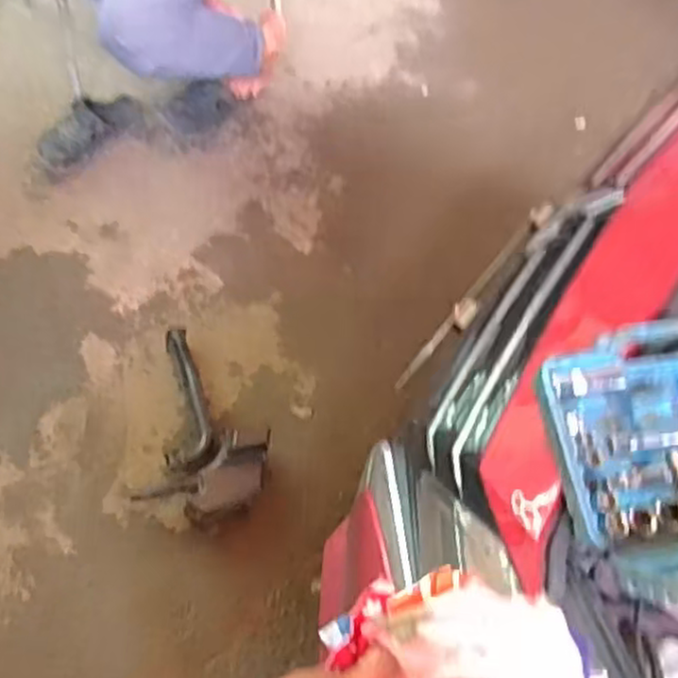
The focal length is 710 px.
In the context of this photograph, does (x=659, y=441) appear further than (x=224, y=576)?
No

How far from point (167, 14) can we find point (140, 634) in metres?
1.183

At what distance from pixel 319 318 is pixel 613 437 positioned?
103.5cm

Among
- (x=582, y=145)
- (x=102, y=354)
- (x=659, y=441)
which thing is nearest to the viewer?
(x=659, y=441)

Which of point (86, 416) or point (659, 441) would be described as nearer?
point (659, 441)

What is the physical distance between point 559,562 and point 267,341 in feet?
3.393

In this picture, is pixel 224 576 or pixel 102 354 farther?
pixel 102 354

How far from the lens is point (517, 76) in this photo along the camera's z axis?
2083mm

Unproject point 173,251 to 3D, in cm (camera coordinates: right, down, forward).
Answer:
(-38.7, -18.8, 165.0)

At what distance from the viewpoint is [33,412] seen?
1.392 m

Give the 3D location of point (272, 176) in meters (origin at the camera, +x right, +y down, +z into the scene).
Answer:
(-0.174, -0.365, 1.786)

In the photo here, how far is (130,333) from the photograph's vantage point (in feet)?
5.009

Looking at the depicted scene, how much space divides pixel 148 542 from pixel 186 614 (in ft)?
0.517

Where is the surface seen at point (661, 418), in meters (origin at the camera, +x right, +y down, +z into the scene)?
(0.275, 0.078, 0.679)

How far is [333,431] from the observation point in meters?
1.471

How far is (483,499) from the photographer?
27.61 inches

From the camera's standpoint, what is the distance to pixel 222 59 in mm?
1585

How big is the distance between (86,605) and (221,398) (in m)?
0.503

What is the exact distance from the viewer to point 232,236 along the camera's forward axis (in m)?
1.700

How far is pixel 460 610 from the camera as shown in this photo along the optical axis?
0.312 metres

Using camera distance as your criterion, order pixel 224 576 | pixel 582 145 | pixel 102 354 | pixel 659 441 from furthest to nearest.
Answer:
pixel 582 145 → pixel 102 354 → pixel 224 576 → pixel 659 441

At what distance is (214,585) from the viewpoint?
1285 millimetres

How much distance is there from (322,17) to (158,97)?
1.894ft
